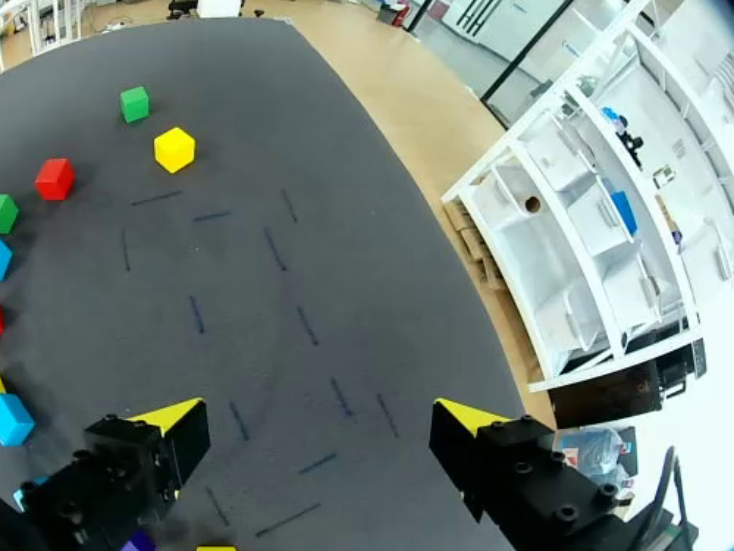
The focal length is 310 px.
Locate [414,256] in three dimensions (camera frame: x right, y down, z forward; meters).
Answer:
(0.053, -0.022, 0.345)

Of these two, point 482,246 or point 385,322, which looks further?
point 482,246

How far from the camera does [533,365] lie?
1.430m

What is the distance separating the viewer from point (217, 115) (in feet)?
1.018

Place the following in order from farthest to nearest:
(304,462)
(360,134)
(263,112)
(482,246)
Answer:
(482,246), (360,134), (263,112), (304,462)

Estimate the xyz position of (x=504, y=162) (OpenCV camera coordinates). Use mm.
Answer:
(688, -562, 1363)

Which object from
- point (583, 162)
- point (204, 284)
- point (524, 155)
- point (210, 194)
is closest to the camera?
point (204, 284)

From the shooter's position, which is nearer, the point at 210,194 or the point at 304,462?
the point at 304,462

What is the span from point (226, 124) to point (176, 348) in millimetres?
263

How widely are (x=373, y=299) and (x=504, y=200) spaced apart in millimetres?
1288

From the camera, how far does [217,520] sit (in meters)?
0.155

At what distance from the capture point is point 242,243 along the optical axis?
0.260 m

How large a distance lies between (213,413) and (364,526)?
16.1cm

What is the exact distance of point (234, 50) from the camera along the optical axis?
38.7 centimetres

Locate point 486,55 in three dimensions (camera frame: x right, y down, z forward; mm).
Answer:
(1336, -2337, 2505)

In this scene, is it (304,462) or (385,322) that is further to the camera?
(385,322)

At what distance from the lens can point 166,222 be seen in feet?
0.765

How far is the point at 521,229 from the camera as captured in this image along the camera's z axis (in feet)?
5.202

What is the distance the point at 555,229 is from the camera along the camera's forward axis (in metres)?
1.612

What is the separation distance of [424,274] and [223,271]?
20.9cm

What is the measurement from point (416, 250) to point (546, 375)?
54.45 inches

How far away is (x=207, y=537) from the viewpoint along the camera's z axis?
14.5 centimetres

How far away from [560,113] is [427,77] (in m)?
1.703
